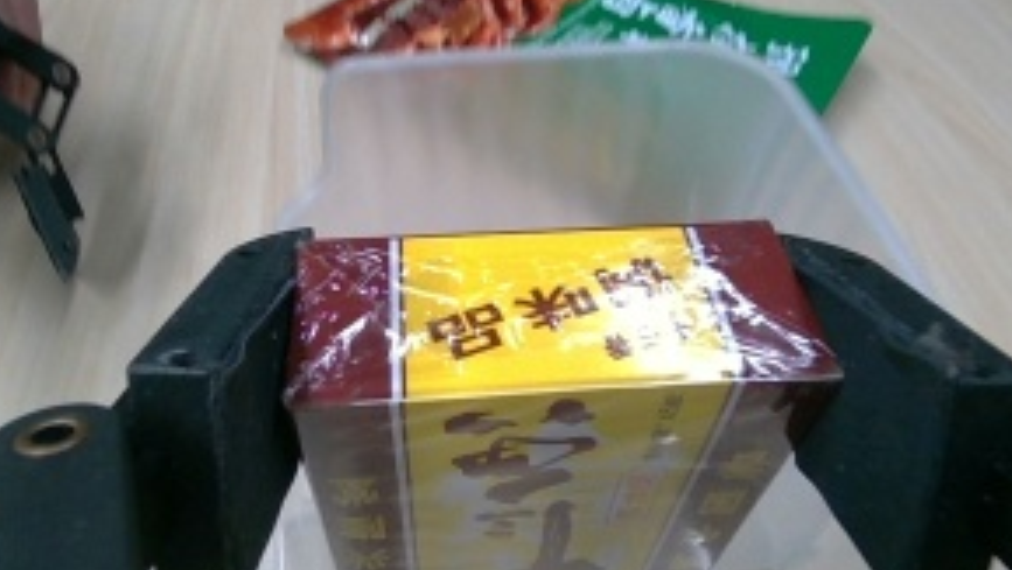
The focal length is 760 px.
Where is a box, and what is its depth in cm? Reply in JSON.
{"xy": [562, 386], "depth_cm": 7.3}
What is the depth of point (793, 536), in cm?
19.8
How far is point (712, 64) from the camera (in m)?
0.214
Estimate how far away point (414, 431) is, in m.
0.075
